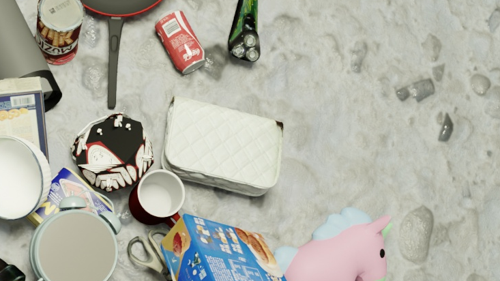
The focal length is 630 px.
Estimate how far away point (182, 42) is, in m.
1.012
